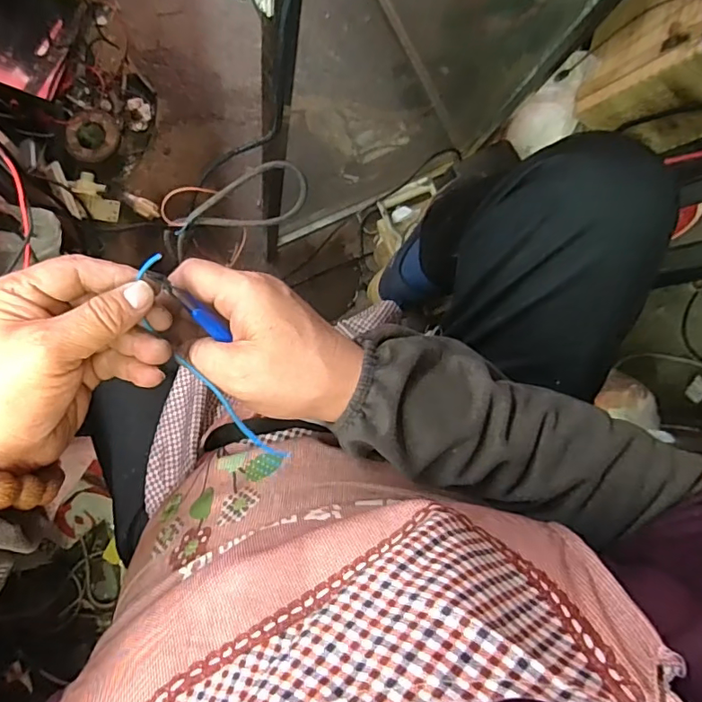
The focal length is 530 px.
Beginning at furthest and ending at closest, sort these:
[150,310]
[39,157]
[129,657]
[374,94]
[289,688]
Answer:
[374,94], [39,157], [150,310], [129,657], [289,688]

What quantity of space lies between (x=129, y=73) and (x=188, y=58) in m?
0.131

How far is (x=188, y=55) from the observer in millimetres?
1117

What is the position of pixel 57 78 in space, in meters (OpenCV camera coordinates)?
(-0.603, -0.561, 0.996)

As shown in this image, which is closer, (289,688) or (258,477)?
(289,688)

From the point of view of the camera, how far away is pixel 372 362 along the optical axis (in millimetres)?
320

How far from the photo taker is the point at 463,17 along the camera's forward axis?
3.934ft

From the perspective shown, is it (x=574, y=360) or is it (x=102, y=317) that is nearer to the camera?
(x=102, y=317)

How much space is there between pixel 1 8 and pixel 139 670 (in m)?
1.284

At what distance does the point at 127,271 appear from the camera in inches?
11.18

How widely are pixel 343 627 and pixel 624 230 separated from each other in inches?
14.60

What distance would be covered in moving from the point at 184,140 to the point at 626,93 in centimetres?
82.9

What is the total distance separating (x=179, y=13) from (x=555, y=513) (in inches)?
49.08

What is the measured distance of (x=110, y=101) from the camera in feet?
3.484

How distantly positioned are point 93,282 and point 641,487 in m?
0.336

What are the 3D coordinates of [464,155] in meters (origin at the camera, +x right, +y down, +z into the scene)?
(0.200, -0.369, 1.051)

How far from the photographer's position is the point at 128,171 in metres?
1.079

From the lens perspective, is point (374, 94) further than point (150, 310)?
Yes

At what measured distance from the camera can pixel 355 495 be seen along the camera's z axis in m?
0.326

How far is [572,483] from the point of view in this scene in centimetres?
33.5

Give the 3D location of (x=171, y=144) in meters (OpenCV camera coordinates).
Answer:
(-0.396, -0.450, 1.096)

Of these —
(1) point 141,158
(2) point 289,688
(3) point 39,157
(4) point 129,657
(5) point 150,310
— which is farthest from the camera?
(1) point 141,158

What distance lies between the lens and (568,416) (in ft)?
1.174
